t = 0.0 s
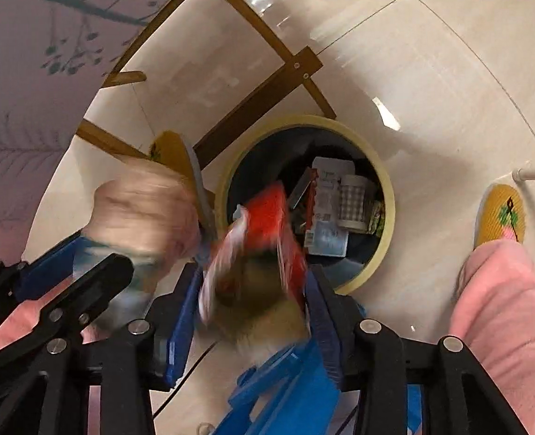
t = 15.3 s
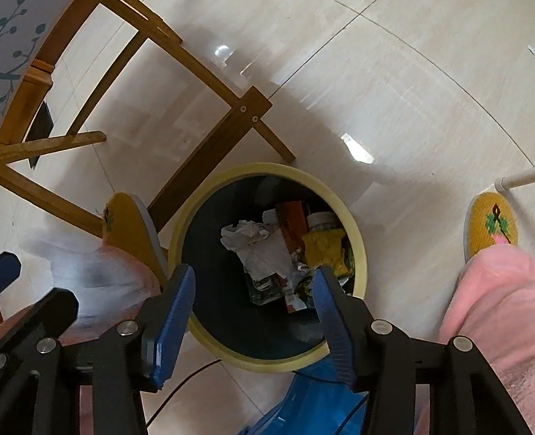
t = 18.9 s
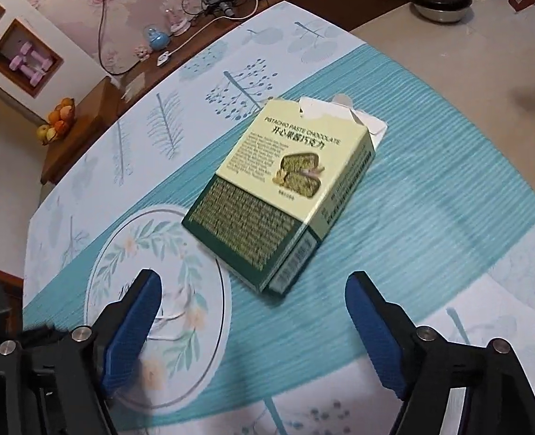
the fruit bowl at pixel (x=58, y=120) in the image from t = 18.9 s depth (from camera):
1067 millimetres
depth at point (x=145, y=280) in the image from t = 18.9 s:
100 millimetres
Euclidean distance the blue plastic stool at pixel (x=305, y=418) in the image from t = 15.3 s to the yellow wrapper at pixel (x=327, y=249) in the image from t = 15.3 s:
259 millimetres
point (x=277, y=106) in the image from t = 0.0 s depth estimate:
582 millimetres
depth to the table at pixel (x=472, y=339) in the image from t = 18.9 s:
117 millimetres
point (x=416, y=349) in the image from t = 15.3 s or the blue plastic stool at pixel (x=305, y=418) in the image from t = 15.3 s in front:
point (x=416, y=349) in the image from t = 15.3 s
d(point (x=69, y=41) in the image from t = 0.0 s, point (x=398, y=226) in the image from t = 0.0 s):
560 millimetres
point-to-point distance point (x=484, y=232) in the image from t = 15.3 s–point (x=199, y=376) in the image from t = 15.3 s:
673 millimetres
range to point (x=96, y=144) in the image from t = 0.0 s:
496 millimetres
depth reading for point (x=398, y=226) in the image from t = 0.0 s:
518 millimetres
